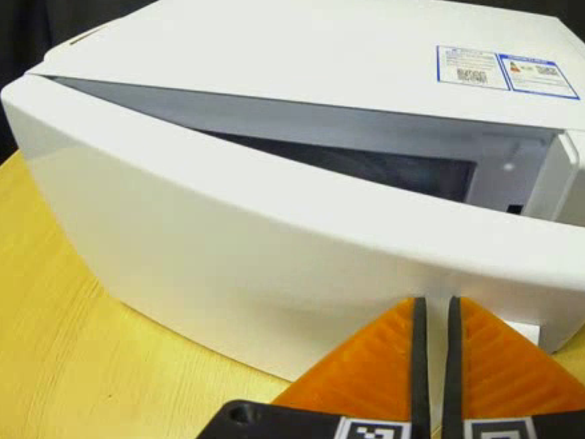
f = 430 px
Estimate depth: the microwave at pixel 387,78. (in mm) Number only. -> 204
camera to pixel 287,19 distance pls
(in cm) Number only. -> 28.0
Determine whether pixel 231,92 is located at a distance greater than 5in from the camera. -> Yes
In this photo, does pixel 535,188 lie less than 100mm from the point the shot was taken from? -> No
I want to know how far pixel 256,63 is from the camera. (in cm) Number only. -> 22.3
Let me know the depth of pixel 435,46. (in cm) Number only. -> 23.7
